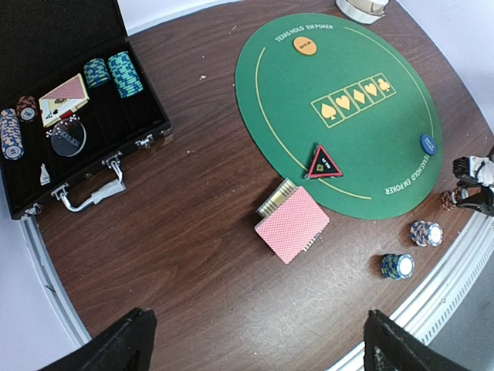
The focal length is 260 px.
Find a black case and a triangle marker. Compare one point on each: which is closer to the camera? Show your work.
Black case: at (116, 127), depth ≈ 35.3 cm
Triangle marker: at (324, 161), depth ≈ 40.3 cm
Comparison: 35.3 < 40.3
Answer: black case
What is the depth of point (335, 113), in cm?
44.1
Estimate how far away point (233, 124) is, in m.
0.403
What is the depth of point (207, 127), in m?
0.394
